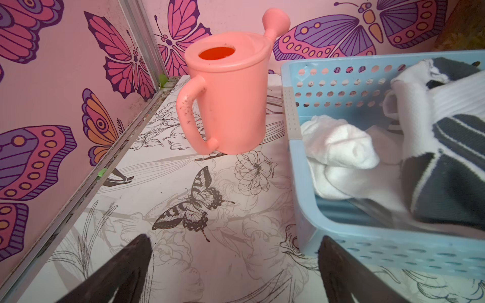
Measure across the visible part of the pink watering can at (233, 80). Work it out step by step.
Physical size: about 8.8 cm
Opposite edges: (188, 70), (267, 88)
Size in pixels = sqrt((267 - 188)^2 + (88 - 70)^2) = 81 px
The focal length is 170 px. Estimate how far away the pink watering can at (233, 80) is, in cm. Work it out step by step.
Depth = focal length * physical size / size in pixels = 170 * 8.8 / 81 = 18.5 cm
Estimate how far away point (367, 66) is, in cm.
21.3
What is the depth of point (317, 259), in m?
0.153
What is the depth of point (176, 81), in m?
0.442
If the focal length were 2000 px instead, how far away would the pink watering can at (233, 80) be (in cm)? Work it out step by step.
Depth = focal length * physical size / size in pixels = 2000 * 8.8 / 81 = 217.3 cm
